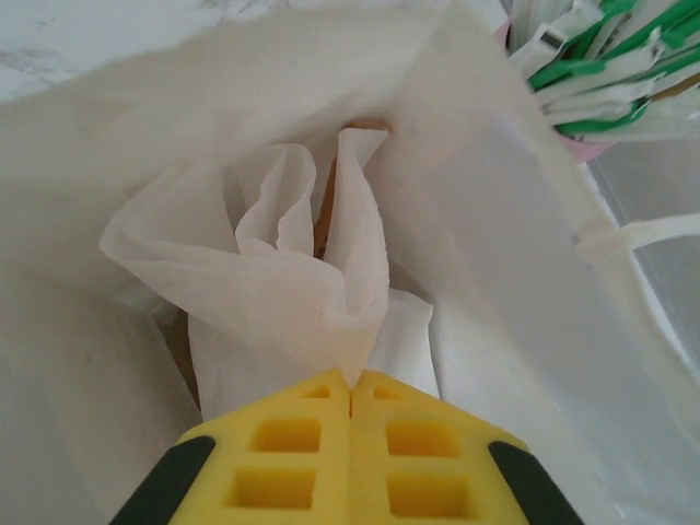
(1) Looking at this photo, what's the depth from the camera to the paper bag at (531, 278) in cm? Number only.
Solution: 11.9
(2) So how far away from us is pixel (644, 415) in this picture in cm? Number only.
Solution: 10.8
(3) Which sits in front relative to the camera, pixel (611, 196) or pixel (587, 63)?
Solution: pixel (587, 63)
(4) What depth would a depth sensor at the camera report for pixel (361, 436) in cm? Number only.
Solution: 6.5
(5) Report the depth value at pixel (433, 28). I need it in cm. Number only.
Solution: 10.1
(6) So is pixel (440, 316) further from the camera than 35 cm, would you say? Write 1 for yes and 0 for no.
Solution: 0
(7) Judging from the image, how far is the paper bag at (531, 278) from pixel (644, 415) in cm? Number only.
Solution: 4.4
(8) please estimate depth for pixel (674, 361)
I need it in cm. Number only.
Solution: 9.4
